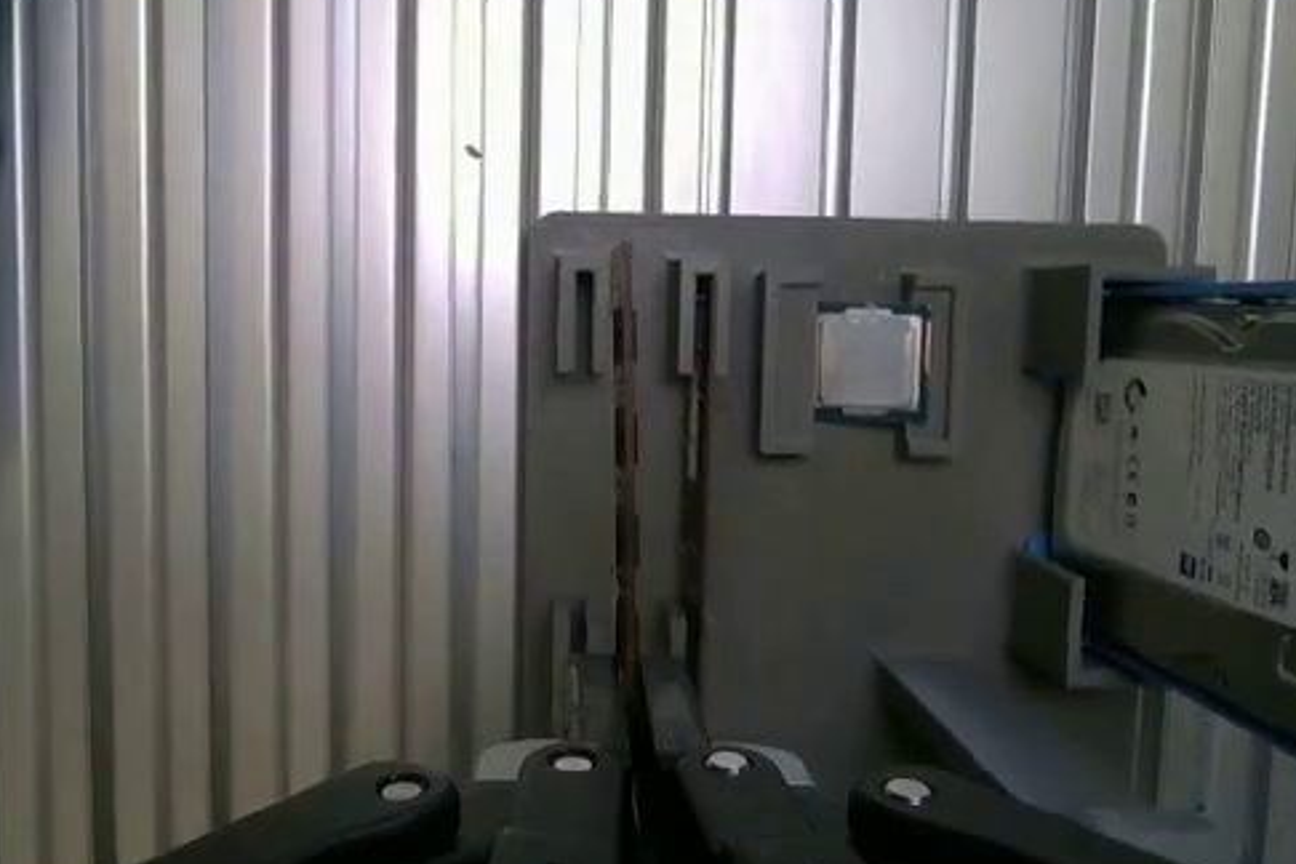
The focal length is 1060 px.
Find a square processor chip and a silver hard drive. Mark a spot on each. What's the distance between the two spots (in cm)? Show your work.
Square processor chip: pixel (868, 361), depth ≈ 33.0 cm
Silver hard drive: pixel (1220, 481), depth ≈ 26.3 cm
Difference in the image plane ≈ 7.7 cm
Depth difference = 33.0 - 26.3 = 6.7 cm
Total distance = √(difference in the image plane² + depth difference²) = √(7.7² + 6.7²) = 10.2 cm
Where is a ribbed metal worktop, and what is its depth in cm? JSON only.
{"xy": [284, 281], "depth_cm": 33.8}
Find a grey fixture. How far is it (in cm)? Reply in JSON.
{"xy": [761, 550], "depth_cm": 34.2}
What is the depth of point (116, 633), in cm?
34.6
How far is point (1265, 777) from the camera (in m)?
0.363
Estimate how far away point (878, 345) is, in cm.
32.9
